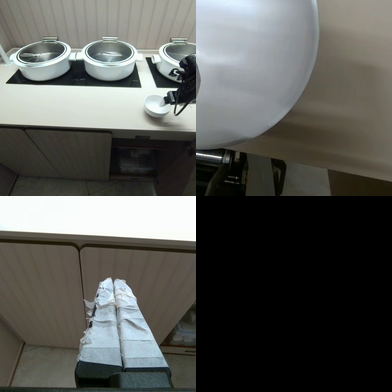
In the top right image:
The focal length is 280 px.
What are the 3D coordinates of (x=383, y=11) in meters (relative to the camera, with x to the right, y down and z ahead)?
(0.051, -0.051, 0.165)

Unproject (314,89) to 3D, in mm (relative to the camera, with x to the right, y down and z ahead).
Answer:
(12, -6, 185)

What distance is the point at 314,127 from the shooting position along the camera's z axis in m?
0.195

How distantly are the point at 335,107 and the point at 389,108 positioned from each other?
0.035 m

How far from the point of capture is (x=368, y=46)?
6.80 inches

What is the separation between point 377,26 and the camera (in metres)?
0.168

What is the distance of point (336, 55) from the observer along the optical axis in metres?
0.175

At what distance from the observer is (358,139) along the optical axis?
197mm

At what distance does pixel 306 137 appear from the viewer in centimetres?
19.8

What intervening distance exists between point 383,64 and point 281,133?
82 millimetres

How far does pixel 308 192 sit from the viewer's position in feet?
4.535

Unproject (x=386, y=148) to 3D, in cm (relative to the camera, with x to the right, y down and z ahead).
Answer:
(6.2, 3.4, 19.9)

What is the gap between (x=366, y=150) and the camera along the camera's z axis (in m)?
0.200

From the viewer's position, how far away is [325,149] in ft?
0.659
